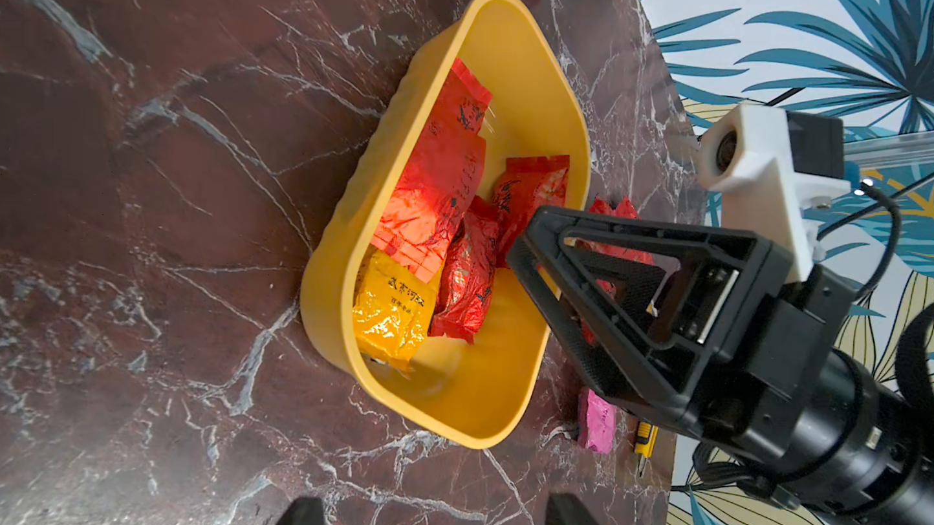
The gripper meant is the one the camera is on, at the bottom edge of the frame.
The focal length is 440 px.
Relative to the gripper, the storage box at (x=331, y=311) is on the left.
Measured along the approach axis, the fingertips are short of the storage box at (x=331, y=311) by 10.1 cm.
